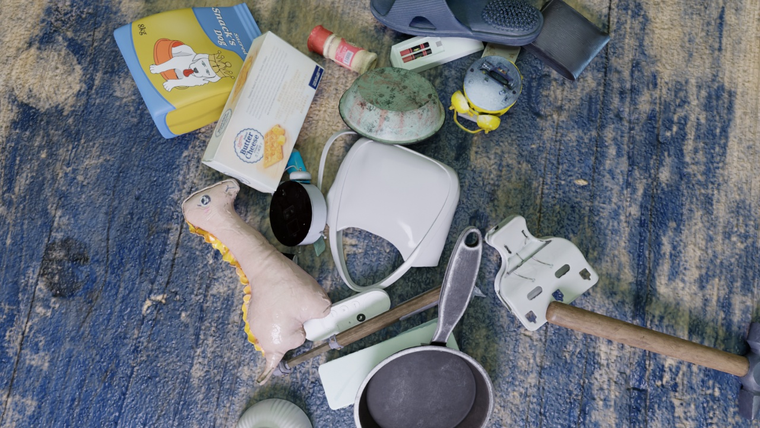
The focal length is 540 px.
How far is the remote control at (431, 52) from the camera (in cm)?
84.4
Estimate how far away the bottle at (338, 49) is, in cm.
84.4
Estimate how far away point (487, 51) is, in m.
0.832
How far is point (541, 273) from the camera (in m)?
0.725
